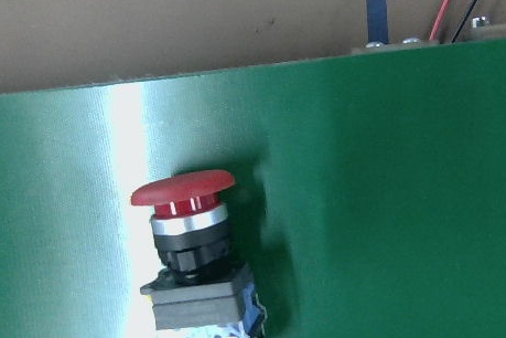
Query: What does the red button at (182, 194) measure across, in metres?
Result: That'd be about 0.015 metres.
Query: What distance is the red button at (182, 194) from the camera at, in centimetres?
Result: Estimated at 18.6 centimetres.
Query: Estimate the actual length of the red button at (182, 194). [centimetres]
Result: That's around 3.6 centimetres.
